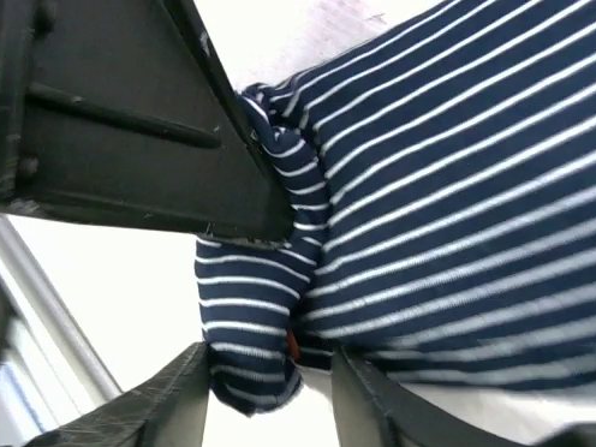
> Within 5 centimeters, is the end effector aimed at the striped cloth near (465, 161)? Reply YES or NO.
NO.
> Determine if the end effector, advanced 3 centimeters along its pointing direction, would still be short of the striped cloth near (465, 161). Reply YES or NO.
NO.
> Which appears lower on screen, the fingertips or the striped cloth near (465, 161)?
The fingertips.
